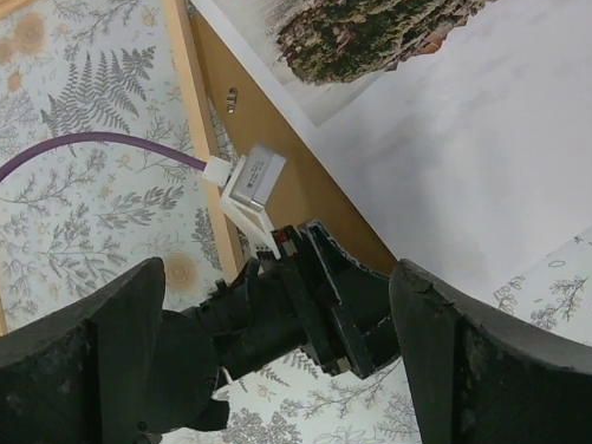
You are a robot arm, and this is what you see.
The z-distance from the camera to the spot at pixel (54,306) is 502 mm.
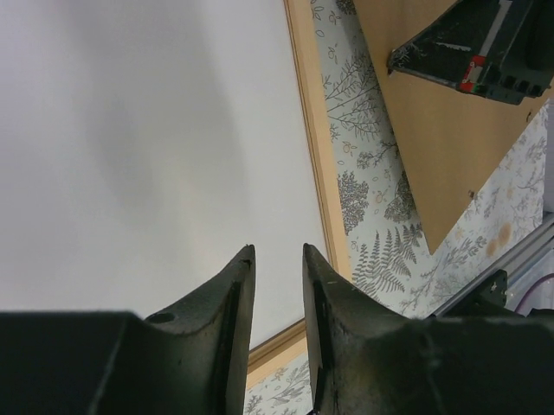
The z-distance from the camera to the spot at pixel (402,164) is 365 mm.
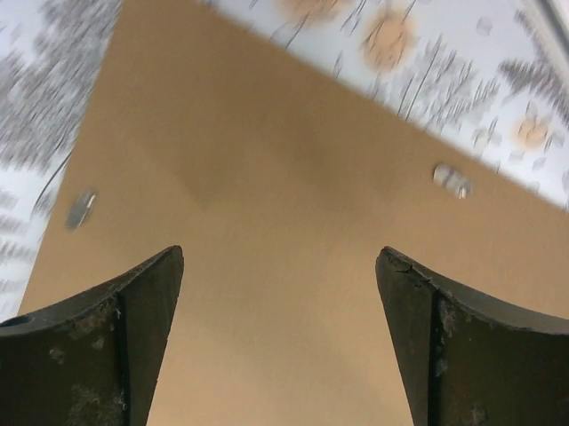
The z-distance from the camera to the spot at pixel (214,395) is 244 mm.
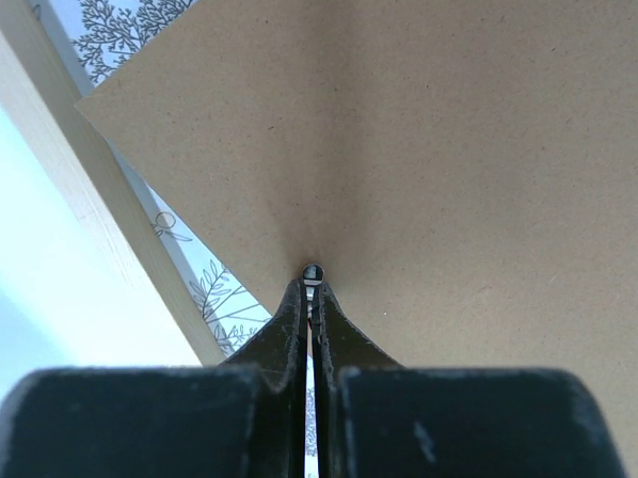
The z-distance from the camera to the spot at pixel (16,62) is 130 mm.
